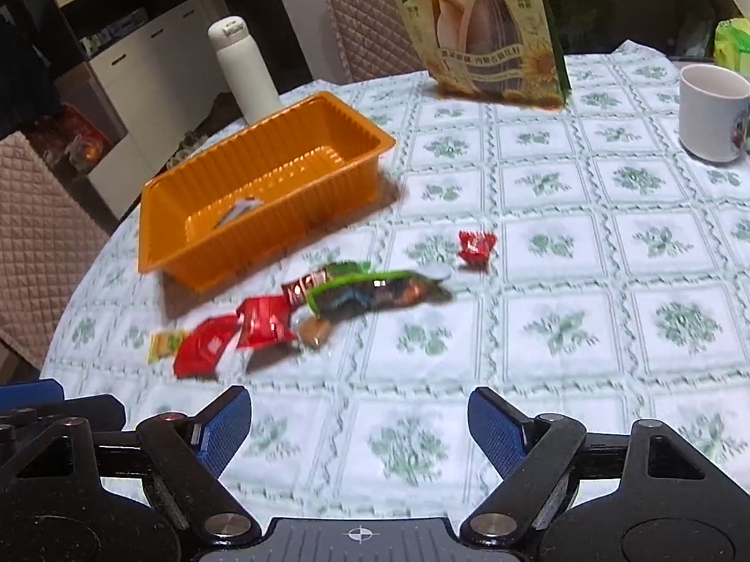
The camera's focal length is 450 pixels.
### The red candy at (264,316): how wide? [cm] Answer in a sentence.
The width across the red candy at (264,316) works out to 3.8cm.

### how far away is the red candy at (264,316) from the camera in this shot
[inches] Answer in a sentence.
Along the camera's viewing axis, the red candy at (264,316) is 13.8in out.

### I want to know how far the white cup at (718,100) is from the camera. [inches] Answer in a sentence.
Looking through the camera, the white cup at (718,100) is about 11.7in away.

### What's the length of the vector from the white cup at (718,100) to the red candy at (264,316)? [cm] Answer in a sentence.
The actual distance between the white cup at (718,100) and the red candy at (264,316) is close to 45.8cm.

